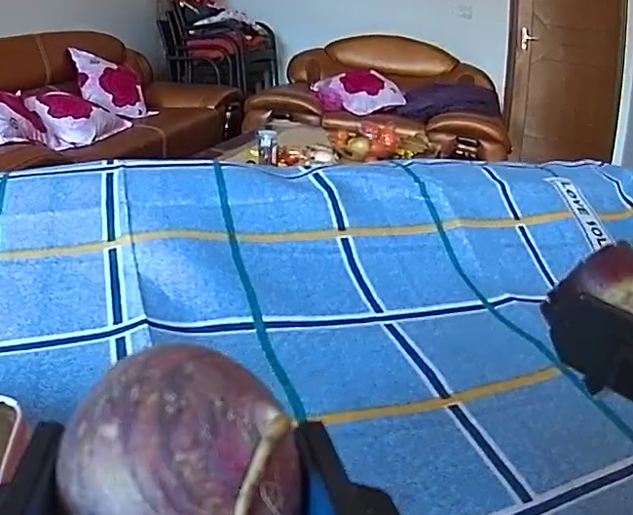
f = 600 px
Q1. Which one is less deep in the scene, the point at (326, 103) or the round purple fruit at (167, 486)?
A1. round purple fruit at (167, 486)

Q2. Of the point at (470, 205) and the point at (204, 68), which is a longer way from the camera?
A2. point at (204, 68)

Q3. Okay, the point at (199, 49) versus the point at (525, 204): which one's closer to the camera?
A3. point at (525, 204)

